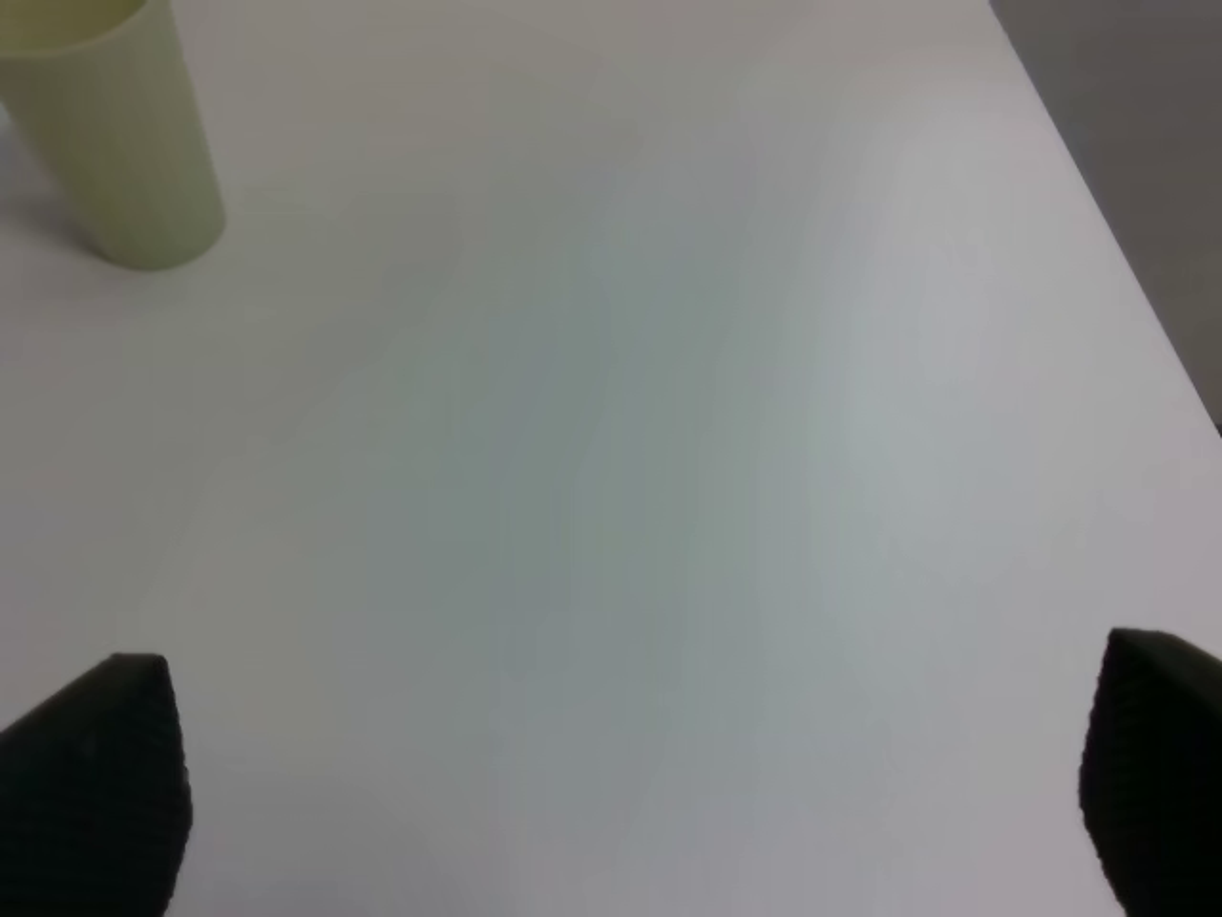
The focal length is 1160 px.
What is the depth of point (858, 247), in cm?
45.0
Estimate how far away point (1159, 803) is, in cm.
9.9
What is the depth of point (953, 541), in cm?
37.1
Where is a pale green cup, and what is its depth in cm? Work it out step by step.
Location: (96, 85)
Opposite edges: (34, 147), (195, 105)
Size in pixels = √((195 − 34)² + (147 − 105)²) = 166 px
True size ≈ 5.0 cm
Depth = focal length × true size ÷ size in pixels = 1160 × 5.0 ÷ 166 = 34.9 cm
